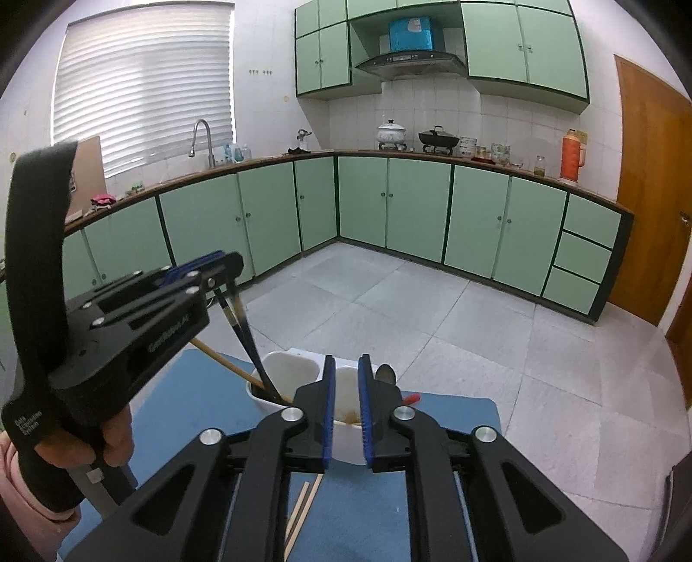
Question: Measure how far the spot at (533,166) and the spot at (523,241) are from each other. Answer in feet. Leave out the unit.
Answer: 2.4

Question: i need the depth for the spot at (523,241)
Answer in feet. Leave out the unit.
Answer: 4.3

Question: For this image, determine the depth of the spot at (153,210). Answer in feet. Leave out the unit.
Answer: 3.3

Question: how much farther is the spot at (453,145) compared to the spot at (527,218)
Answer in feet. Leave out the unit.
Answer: 1.1

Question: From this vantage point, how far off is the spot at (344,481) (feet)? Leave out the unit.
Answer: 0.9

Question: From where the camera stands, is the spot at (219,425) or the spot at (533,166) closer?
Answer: spot at (219,425)

